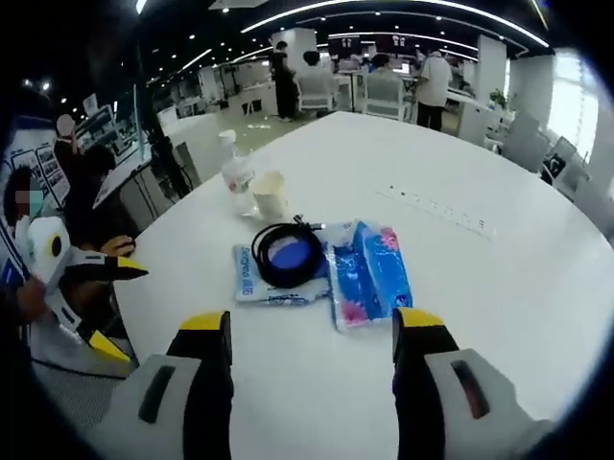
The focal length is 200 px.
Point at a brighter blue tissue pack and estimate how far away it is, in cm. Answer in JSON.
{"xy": [369, 285], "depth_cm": 22.4}
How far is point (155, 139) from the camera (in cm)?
55.0
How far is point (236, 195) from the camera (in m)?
0.36
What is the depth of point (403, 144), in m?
0.59
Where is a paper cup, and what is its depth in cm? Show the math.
Position in the image: (267, 189)
Edge pixels: (256, 199), (284, 195)
Span in the image = sqrt((284 - 256)^2 + (199 - 195)^2) = 28 px
Actual span: about 4.8 cm
Distance = focal length * actual span / span in the image = 200 * 4.8 / 28 = 34.3 cm
